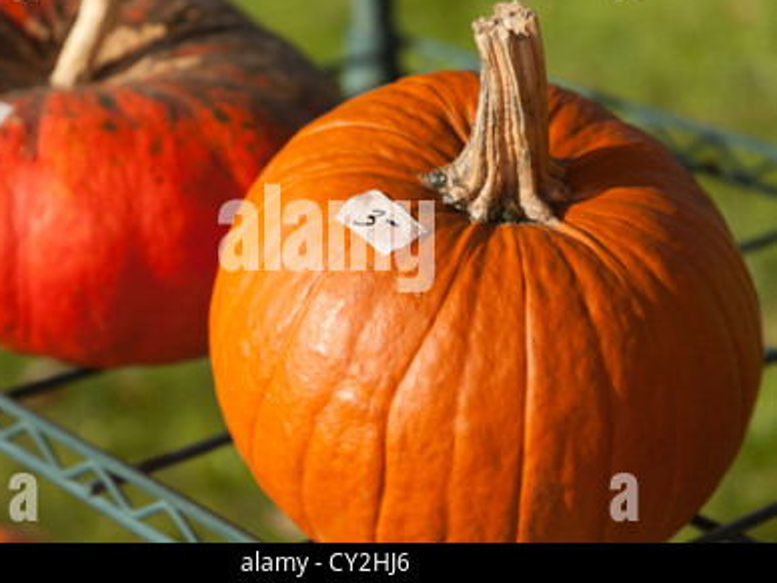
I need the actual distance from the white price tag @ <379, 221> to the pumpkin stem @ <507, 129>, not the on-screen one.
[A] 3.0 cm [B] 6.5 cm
[B]

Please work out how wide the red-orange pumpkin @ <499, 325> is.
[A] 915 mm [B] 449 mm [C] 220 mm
[C]

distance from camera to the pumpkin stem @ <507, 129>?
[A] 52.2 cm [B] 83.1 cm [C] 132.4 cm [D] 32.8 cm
[B]

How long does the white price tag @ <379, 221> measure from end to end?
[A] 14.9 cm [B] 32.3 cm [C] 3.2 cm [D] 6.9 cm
[C]

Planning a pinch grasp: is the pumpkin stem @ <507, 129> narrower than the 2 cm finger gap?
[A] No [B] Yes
[A]

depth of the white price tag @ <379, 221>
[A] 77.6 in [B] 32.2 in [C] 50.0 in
[B]

